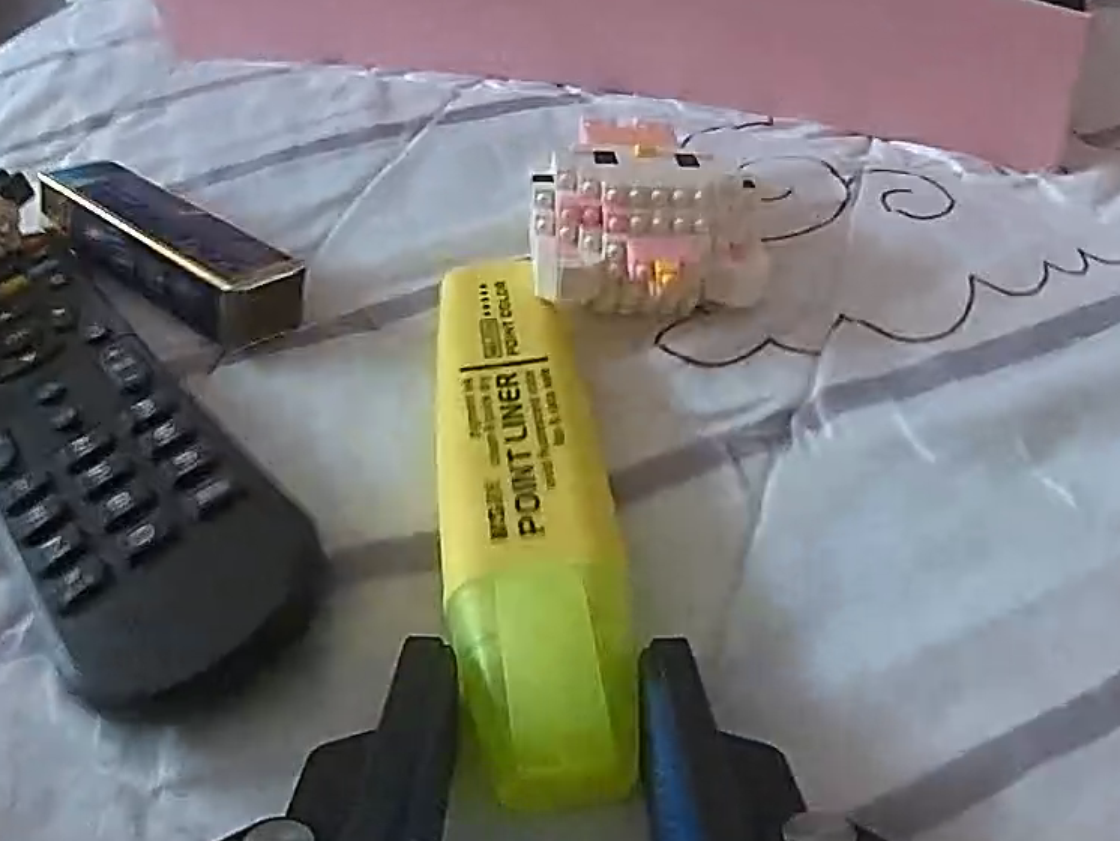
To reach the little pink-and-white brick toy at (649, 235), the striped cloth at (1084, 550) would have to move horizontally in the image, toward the left.
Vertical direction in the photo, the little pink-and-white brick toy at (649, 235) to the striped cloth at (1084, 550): down.
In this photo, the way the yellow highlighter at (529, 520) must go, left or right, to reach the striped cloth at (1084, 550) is right.
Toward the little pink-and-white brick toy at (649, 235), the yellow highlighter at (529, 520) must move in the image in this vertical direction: up.
